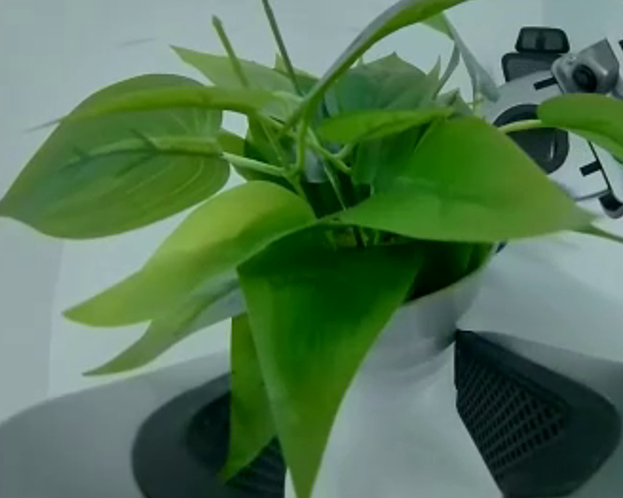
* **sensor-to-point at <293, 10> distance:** 693 mm
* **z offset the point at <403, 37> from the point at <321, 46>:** 158 mm
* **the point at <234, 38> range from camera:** 651 mm
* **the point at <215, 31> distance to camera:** 615 mm
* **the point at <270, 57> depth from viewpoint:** 729 mm
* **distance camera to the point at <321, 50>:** 805 mm
